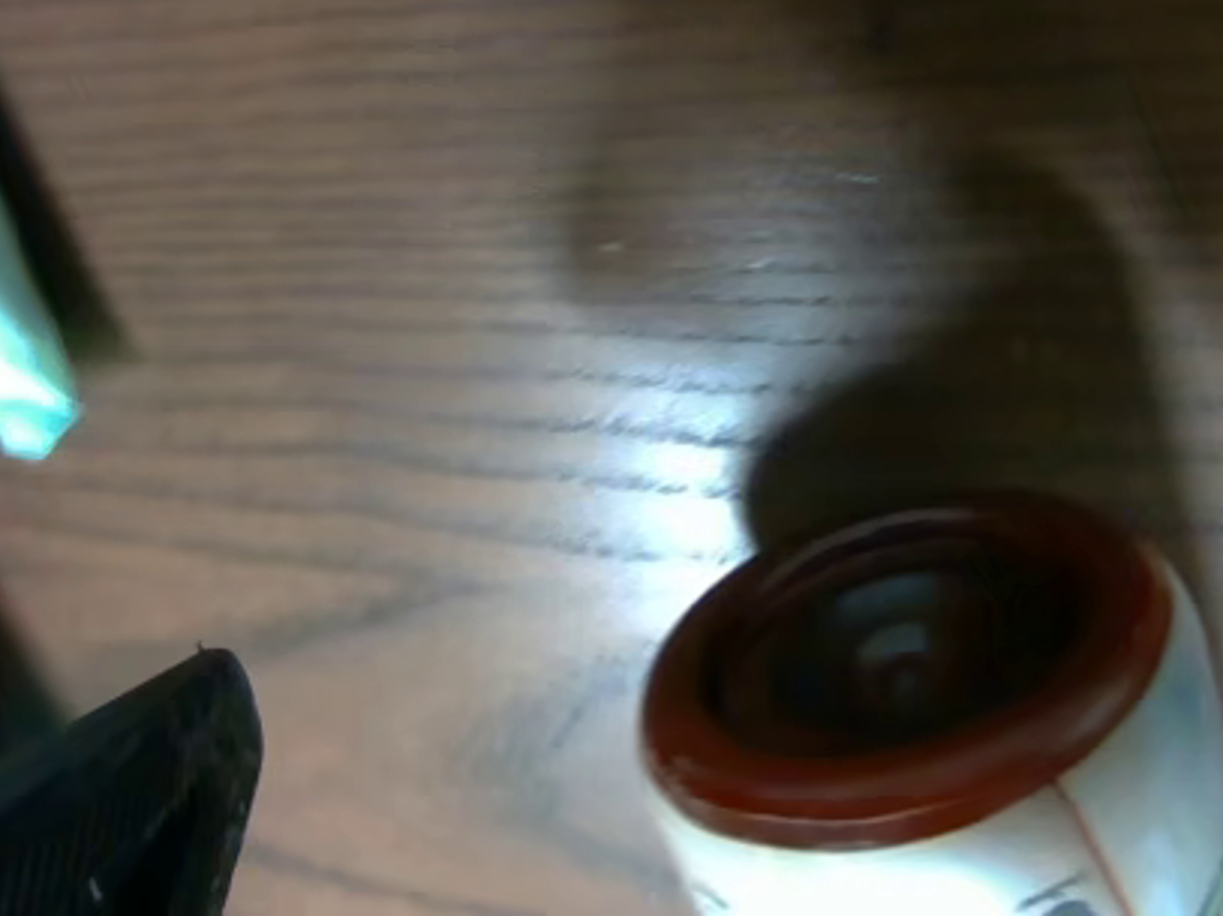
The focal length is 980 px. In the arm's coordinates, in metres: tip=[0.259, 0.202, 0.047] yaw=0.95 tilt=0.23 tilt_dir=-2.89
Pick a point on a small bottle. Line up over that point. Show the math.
Small bottle: pixel (951, 782)
Where the gripper would land: (798, 497)
Gap right in the picture ≈ 0.022 m
Gap up in the picture ≈ -0.009 m
Picture right, in the arm's axes = (cos(yaw), sin(yaw)) = (cos(0.95), sin(0.95)) = (0.582, 0.813)
Picture up, in the arm's axes = (-sin(yaw), cos(yaw)) = (-0.813, 0.582)
Move = gap right · picture right + gap up · picture up = 0.022 · (0.582, 0.813) + (-0.009) · (-0.813, 0.582) = (0.020, 0.013) m
Goal = tip + move = (0.259, 0.202) + (0.020, 0.013) = (0.279, 0.215) m
Length of the move = √(0.020² + 0.013²) = 0.024 m
Lined up before moving (within 0.02 m)? 0.024 ≥ 0.02, so no
